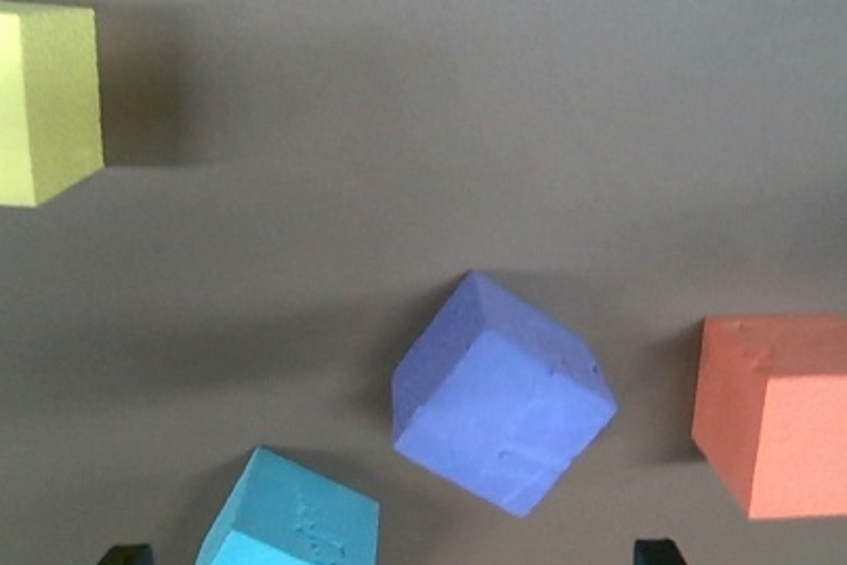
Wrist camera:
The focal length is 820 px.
**Question:** Which side of the orange block at (810, 412), left or right in the image, would need padding to protect it from a sideways knock against the purple block at (501, 391)?
**Answer:** left

**Question:** Which way must the camera pan, right or left, for the orange block at (810, 412) to leave the frame without ever passing the middle?
**Answer:** left

